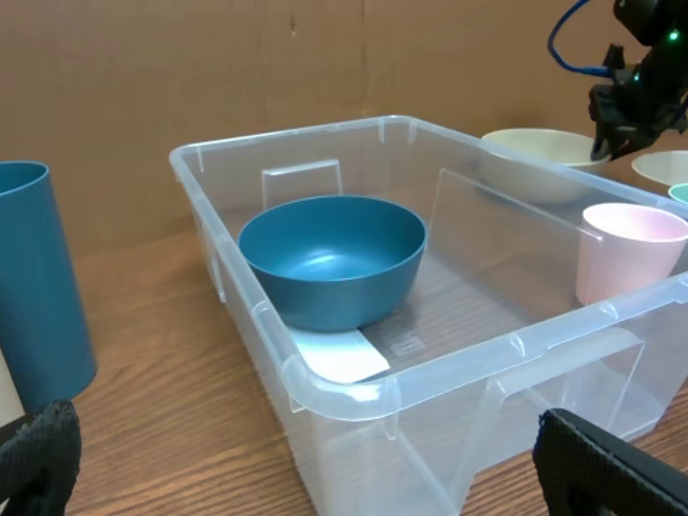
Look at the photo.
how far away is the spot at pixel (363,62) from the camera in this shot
24.6 in

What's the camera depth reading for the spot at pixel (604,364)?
9.4 in

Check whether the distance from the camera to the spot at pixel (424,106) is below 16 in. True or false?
false

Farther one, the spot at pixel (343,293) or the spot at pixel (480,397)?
the spot at pixel (343,293)

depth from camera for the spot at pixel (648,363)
10.3 in

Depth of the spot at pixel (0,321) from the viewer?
11.4 in

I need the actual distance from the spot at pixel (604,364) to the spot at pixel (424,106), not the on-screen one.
21.1 in

